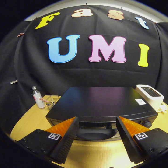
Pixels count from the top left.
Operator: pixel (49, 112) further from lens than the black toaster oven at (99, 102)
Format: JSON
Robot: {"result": false}
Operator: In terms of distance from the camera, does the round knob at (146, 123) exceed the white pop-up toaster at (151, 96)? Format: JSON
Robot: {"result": false}
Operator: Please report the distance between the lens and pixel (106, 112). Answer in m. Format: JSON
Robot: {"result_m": 0.174}
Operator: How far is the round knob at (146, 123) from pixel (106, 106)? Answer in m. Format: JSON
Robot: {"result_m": 0.138}
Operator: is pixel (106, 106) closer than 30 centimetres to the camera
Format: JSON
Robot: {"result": true}
